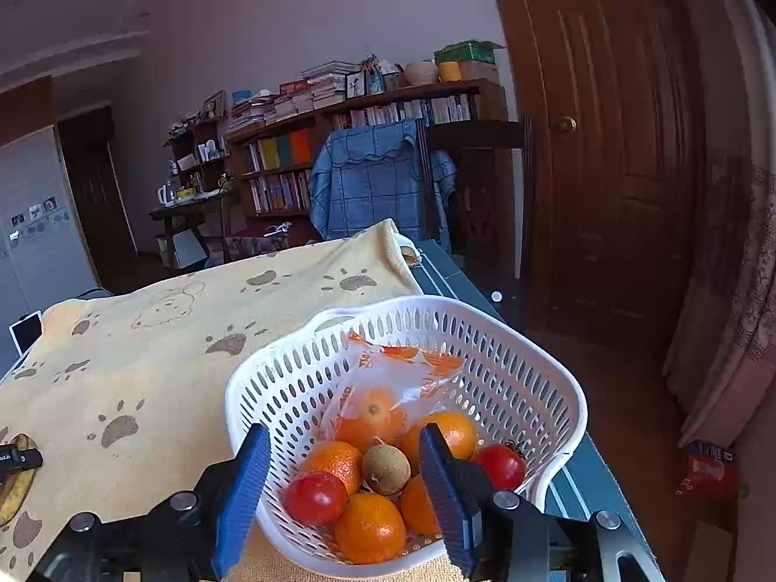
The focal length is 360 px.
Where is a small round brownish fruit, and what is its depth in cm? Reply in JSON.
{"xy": [385, 466], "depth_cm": 17.8}
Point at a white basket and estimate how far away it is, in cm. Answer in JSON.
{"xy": [515, 391], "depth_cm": 19.6}
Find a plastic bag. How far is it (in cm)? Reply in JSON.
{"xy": [389, 388], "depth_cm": 20.4}
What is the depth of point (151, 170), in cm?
341.3
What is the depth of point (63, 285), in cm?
287.8
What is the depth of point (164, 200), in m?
2.363
